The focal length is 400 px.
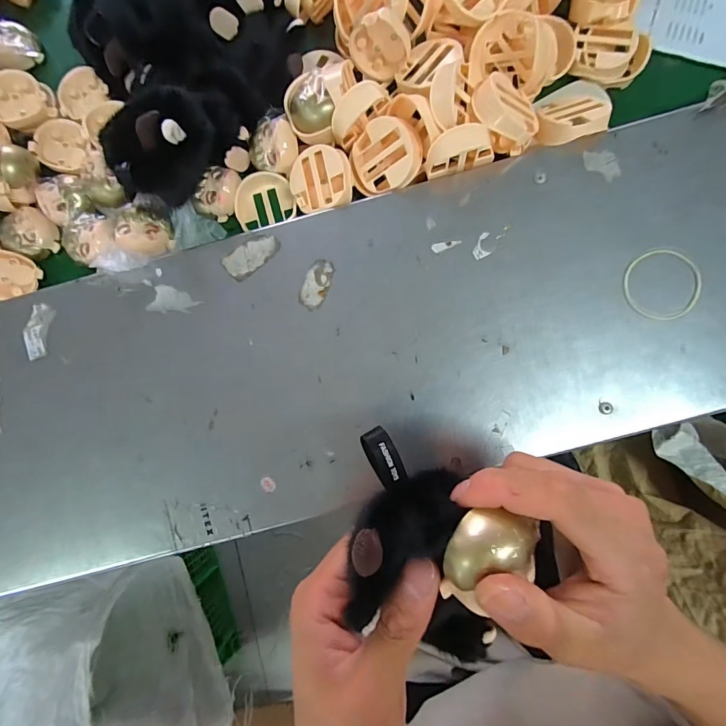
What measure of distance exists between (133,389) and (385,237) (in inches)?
9.49

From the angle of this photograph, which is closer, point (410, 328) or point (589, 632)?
point (589, 632)

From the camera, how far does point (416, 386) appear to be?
311 millimetres

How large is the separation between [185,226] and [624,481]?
2.295 ft

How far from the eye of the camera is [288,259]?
330 millimetres

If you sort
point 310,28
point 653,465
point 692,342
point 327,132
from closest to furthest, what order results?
point 692,342, point 327,132, point 310,28, point 653,465

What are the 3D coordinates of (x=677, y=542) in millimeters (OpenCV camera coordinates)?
(434, 248, 545)

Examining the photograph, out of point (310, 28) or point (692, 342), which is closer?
point (692, 342)

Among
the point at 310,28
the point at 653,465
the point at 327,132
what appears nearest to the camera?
the point at 327,132

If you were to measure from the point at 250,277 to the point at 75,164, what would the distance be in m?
0.216

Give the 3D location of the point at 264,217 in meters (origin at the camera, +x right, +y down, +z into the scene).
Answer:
(-0.091, -0.135, 0.367)

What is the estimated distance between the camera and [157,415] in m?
0.320

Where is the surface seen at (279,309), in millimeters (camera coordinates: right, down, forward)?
(-69, -44, 324)

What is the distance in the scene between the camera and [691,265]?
0.304 m

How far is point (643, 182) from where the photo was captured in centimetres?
31.6

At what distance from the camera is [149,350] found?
0.325m

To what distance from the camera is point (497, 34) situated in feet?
1.060

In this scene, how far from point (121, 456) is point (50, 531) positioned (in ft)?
0.264

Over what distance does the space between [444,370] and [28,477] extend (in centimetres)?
34.5

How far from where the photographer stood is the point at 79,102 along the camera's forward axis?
1.243 feet

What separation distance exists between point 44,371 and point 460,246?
1.167ft

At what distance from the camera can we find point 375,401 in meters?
0.310
